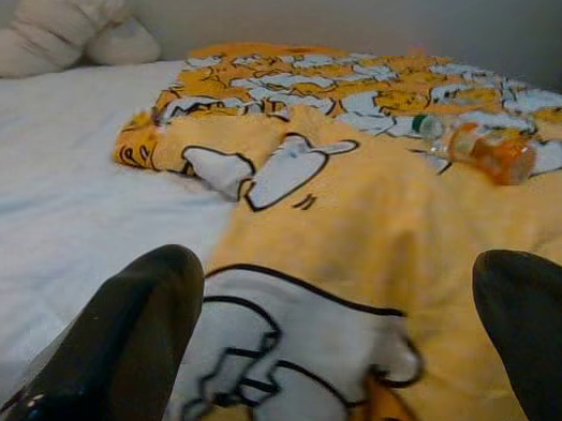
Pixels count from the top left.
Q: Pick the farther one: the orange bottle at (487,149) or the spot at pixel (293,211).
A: The orange bottle at (487,149).
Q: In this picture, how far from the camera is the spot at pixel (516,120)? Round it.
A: 73 cm.
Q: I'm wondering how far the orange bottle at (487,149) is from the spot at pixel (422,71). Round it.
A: 65 cm.
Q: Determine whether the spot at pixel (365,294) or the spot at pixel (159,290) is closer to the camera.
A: The spot at pixel (159,290).
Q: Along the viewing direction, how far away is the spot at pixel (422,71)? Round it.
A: 111 cm.
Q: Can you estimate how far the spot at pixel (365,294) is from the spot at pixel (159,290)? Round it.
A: 32 cm.
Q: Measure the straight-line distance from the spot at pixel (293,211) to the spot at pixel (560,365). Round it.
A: 35 cm.
